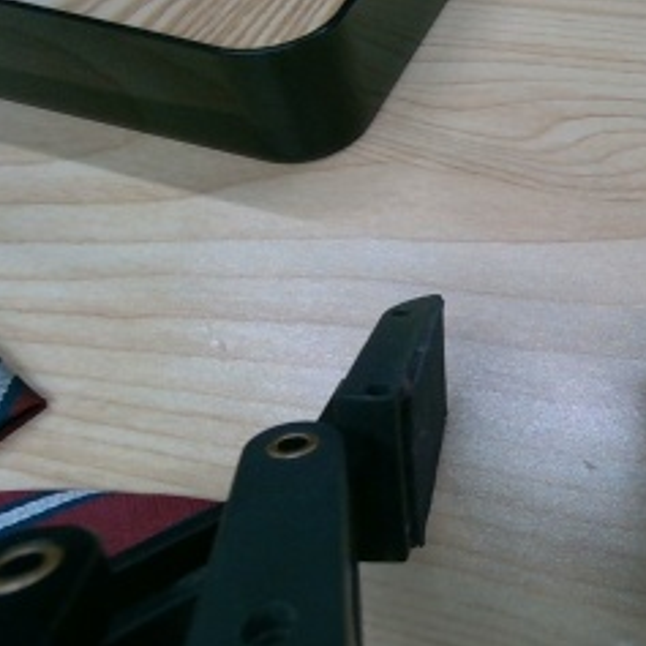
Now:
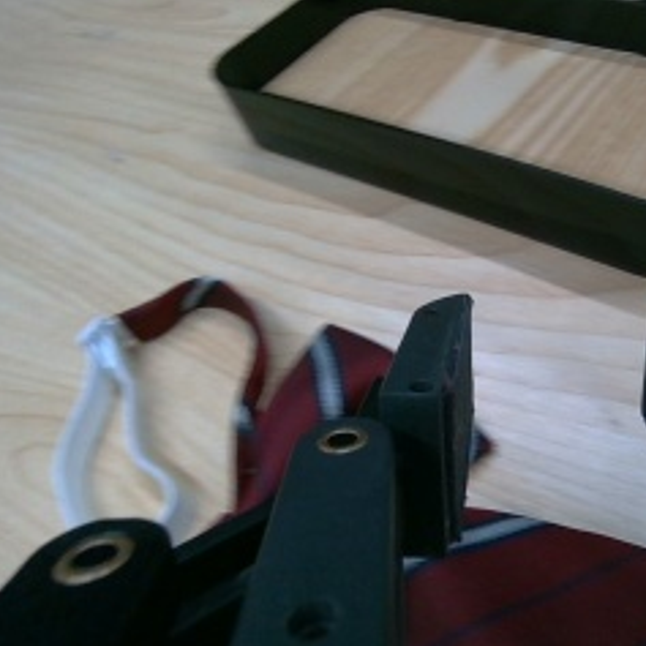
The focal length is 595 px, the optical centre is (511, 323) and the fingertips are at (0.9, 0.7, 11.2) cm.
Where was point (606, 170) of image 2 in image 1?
[233, 32]
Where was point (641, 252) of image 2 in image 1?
[260, 127]
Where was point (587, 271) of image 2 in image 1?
[209, 164]
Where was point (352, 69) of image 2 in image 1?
out of view
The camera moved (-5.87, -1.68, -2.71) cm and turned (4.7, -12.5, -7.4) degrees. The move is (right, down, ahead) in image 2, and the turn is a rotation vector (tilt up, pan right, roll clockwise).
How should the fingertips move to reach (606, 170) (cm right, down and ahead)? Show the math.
Same point in image 1: (233, 32)
Lens distortion: small
Without the rotation = (233, 32) rotated by (-4.7, 12.5, 7.4) degrees = (417, 85)
Disparity in x = 417 - 606 = -189 px
Pixels from centre = 417 - 511 = -94 px
Depth = (focal length * move right - pixels from centre * move ahead) / disparity = (595 * (-5.87) - (-94) * (-2.71)) / (-189) = (-3492.65 - 254.74) / (-189) = -3747.39 / (-189) = 19.8 cm
Right of the camera = (x - centre x) * depth / focal length = (606 - 511) * 19.8 / 595 = 3.2 cm
Down from the camera = (y - centre y) * depth / focal length = (170 - 323) * 19.8 / 595 = -5.1 cm
Offset = (right, down, depth) - fingertips = (3.2, -5.1, 19.8) - (0.9, 0.7, 11.2) = (2.3, -5.8, 8.6) cm
Would closing now pinch that exact spot? no
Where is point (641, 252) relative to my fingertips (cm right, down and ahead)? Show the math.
Same point in image 1: (260, 127)
Lens distortion: small
Without the rotation = (260, 127) rotated by (-4.7, 12.5, 7.4) degrees = (427, 170)
Disparity in x = 427 - 641 = -214 px
Pixels from centre = 427 - 511 = -84 px
Depth = (focal length * move right - pixels from centre * move ahead) / disparity = (595 * (-5.87) - (-84) * (-2.71)) / (-214) = (-3492.65 - 227.64) / (-214) = -3720.29 / (-214) = 17.4 cm
Right of the camera = (x - centre x) * depth / focal length = (641 - 511) * 17.4 / 595 = 3.8 cm
Down from the camera = (y - centre y) * depth / focal length = (252 - 323) * 17.4 / 595 = -2.1 cm
Offset = (right, down, depth) - fingertips = (3.8, -2.1, 17.4) - (0.9, 0.7, 11.2) = (2.9, -2.8, 6.2) cm
Would closing now pinch that exact spot? no
